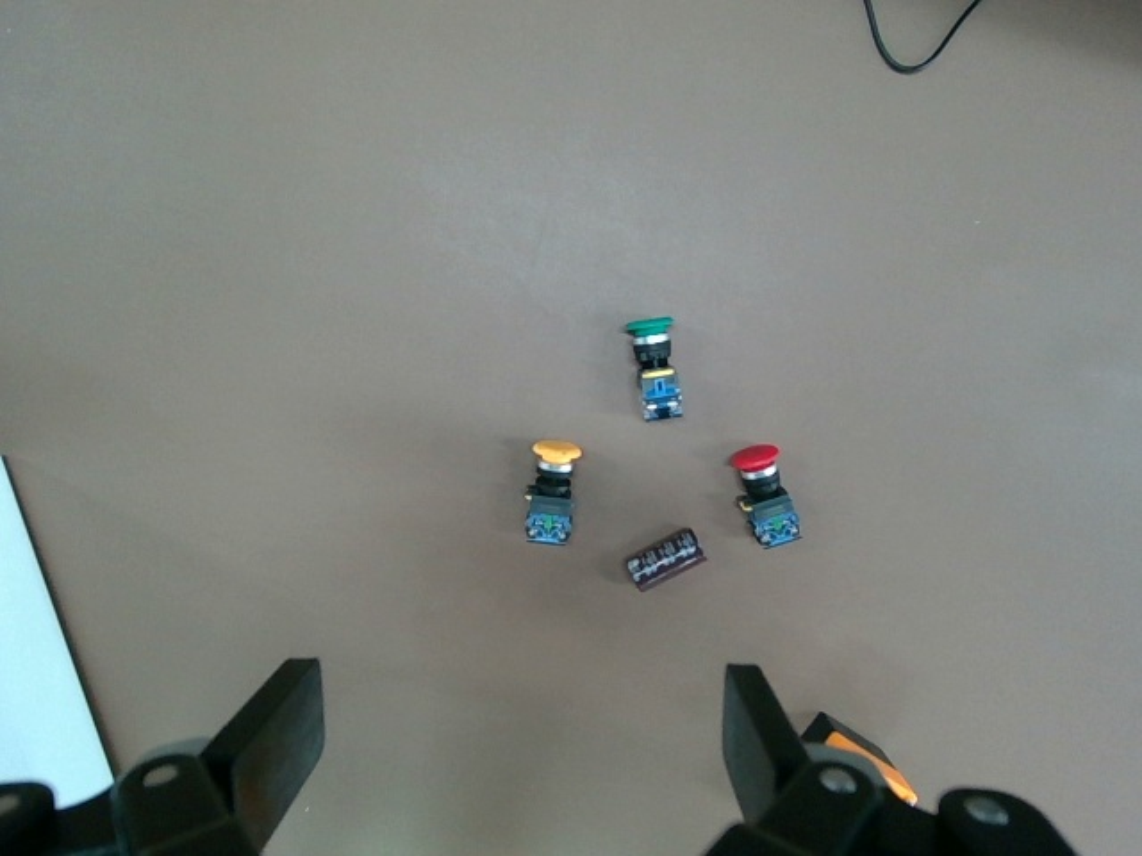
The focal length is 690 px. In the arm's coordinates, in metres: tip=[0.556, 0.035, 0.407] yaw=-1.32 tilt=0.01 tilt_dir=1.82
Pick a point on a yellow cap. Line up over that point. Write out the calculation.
Yellow cap: at (557, 453)
Going straight down, the gripper lands at: (561, 450)
Gap right in the picture ≈ -0.003 m
Gap up in the picture ≈ -0.002 m
Picture right, in the arm's axes = (cos(yaw), sin(yaw)) = (cos(-1.32), sin(-1.32)) = (0.248, -0.969)
Picture up, in the arm's axes = (-sin(yaw), cos(yaw)) = (0.969, 0.248)
Move = gap right * picture right + gap up * picture up = -0.003 * (0.248, -0.969) + (-0.002) * (0.969, 0.248) = (-0.003, 0.002) m
New position = tip + move = (0.556, 0.035) + (-0.003, 0.002) = (0.553, 0.037) m
Length of the move = sqrt((-0.003)^2 + 0.002^2) = 0.004 m
Lined up to begin with (within 0.02 m)? 0.004 < 0.02, so yes
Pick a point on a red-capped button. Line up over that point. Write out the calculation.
Red-capped button: at (755, 459)
Going straight down, the gripper lands at: (561, 450)
Gap right in the picture ≈ 0.153 m
Gap up in the picture ≈ -0.009 m
Picture right, in the arm's axes = (cos(yaw), sin(yaw)) = (cos(-1.32), sin(-1.32)) = (0.248, -0.969)
Picture up, in the arm's axes = (-sin(yaw), cos(yaw)) = (0.969, 0.248)
Move = gap right * picture right + gap up * picture up = 0.153 * (0.248, -0.969) + (-0.009) * (0.969, 0.248) = (0.029, -0.150) m
New position = tip + move = (0.556, 0.035) + (0.029, -0.150) = (0.585, -0.115) m
Length of the move = sqrt(0.029^2 + (-0.150)^2) = 0.153 m
Lined up to begin with (within 0.02 m)? 0.153 >= 0.02, so no
